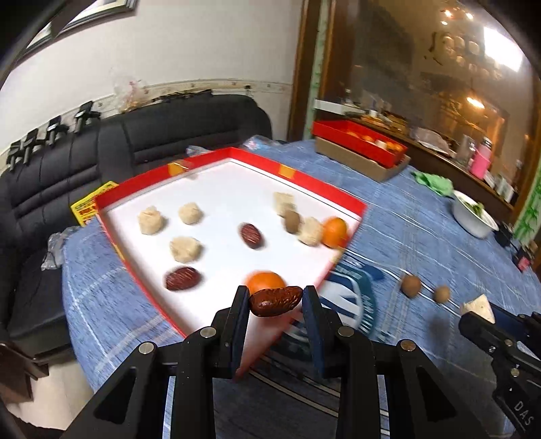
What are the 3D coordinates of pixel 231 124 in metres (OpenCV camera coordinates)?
(-0.242, -0.682, 1.080)

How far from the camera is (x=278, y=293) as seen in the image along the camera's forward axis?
0.12 m

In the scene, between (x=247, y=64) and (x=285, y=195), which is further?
(x=247, y=64)

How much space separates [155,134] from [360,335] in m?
1.15

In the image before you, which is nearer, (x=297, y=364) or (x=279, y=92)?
(x=297, y=364)

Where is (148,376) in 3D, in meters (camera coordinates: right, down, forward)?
(-0.042, 0.047, 0.051)

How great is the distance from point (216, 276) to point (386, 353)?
0.472 ft

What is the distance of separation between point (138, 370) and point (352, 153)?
0.51 metres

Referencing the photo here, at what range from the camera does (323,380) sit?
4.72 inches

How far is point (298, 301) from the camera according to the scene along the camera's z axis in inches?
4.53

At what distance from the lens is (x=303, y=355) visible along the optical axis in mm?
135

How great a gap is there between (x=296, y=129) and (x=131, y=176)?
3.719ft

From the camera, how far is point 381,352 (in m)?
0.07

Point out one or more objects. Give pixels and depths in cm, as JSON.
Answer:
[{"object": "red tray", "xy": [325, 192], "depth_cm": 29.4}, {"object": "dark red date", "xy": [276, 301], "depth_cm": 11.2}, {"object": "black sofa", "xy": [101, 162], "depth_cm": 69.9}]

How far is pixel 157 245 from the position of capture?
188 millimetres

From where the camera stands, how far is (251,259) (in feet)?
0.64

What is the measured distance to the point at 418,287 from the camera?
6.76 inches
